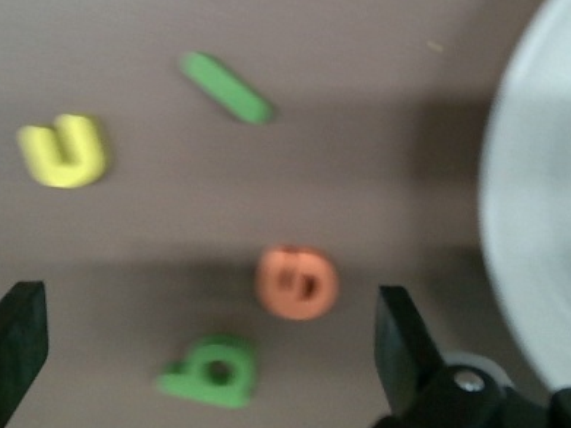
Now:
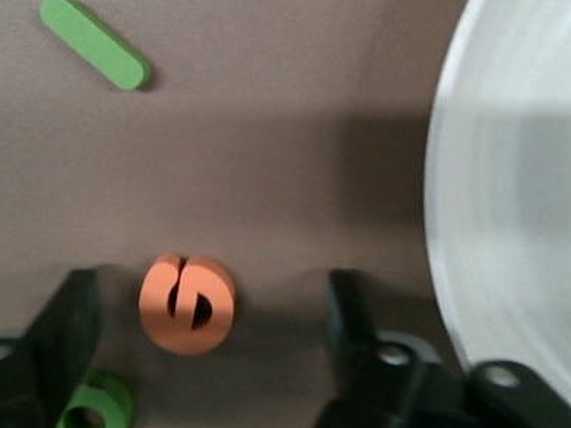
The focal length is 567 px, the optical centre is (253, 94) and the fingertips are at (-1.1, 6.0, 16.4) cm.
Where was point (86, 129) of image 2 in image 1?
[219, 152]
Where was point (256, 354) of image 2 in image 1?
[351, 316]
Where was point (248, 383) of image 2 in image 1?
[347, 338]
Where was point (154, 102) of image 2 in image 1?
[271, 131]
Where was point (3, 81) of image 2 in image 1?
[155, 117]
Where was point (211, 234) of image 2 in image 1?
[312, 229]
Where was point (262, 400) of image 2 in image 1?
[353, 352]
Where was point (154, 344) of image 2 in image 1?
[268, 312]
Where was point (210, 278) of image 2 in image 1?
[311, 262]
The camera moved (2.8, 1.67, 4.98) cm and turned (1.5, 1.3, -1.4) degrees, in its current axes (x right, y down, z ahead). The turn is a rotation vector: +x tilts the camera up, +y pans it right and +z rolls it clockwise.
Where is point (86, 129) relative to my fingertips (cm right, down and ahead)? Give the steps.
Same point in image 1: (219, 152)
Lens distortion: small
Without the rotation = (219, 152) rotated by (-1.5, -1.3, 1.4) degrees = (204, 166)
Disparity in x = 204 - 86 = 118 px
Pixels from centre = 204 - 253 = -49 px
Depth = (focal length * move right - pixels from centre * move ahead) / disparity = (567 * 2.8 - (-49) * 4.98) / 118 = (1587.6 - (-244.02)) / 118 = 1831.62 / 118 = 15.5 cm
Right of the camera = (x - centre x) * depth / focal length = (86 - 253) * 15.5 / 567 = -4.6 cm
Down from the camera = (y - centre y) * depth / focal length = (129 - 94) * 15.5 / 567 = 1.0 cm
From the fingertips = (right, down, depth) - fingertips = (-4.6, 1.0, 15.5) - (-1.1, 6.0, 16.4) = (-3.5, -5.0, -0.9) cm
Is that point where the fingertips would close? no
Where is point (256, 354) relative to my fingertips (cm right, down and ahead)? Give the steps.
Same point in image 1: (351, 316)
Lens distortion: small
Without the rotation = (351, 316) rotated by (-1.5, -1.3, 1.4) degrees = (333, 335)
Disparity in x = 333 - 256 = 77 px
Pixels from centre = 333 - 253 = 80 px
Depth = (focal length * move right - pixels from centre * move ahead) / disparity = (567 * 2.8 - 80 * 4.98) / 77 = (1587.6 - 398.4) / 77 = 1189.2 / 77 = 15.4 cm
Right of the camera = (x - centre x) * depth / focal length = (256 - 253) * 15.4 / 567 = 0.1 cm
Down from the camera = (y - centre y) * depth / focal length = (354 - 94) * 15.4 / 567 = 7.1 cm
From the fingertips = (right, down, depth) - fingertips = (0.1, 7.1, 15.4) - (-1.1, 6.0, 16.4) = (1.2, 1.1, -1.0) cm
Is that point where the fingertips would close? maybe
